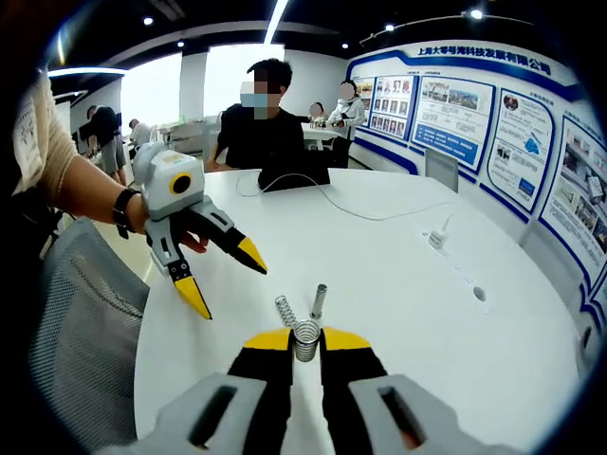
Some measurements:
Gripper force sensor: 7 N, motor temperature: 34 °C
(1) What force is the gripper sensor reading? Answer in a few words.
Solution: 7 N
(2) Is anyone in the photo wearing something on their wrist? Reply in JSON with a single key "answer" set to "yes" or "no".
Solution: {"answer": "yes"}
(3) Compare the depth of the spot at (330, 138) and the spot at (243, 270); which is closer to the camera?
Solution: the spot at (243, 270)
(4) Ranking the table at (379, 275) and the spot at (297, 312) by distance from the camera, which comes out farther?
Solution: the table at (379, 275)
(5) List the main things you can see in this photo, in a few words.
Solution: Grippers, springs, a metal cylinder, tables, chairs, people, wall posters
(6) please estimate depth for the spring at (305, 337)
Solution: around 11.2 cm
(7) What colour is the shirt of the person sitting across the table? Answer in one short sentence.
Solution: The shirt is black.
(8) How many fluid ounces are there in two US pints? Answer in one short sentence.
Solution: There are 32 US fluid ounces in two US pints.
